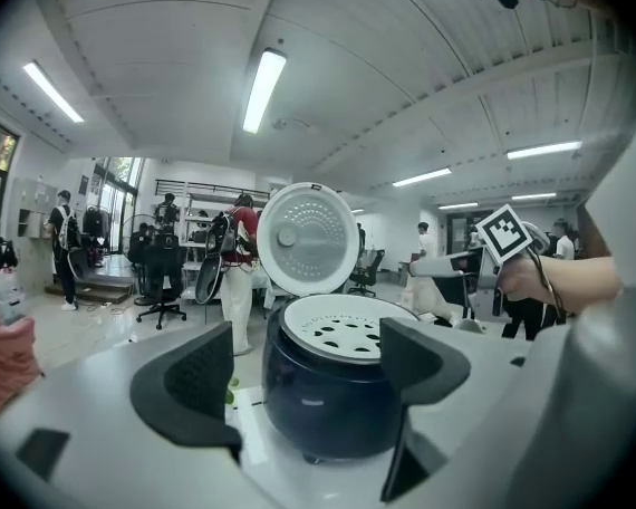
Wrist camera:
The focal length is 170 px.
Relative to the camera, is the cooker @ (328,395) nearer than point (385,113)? yes
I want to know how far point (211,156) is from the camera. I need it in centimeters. approximately 256.6 cm
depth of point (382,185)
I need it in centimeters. approximately 444.4 cm
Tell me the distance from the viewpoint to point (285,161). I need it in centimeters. approximately 329.2 cm
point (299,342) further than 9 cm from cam yes
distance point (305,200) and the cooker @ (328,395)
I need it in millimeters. approximately 363 mm
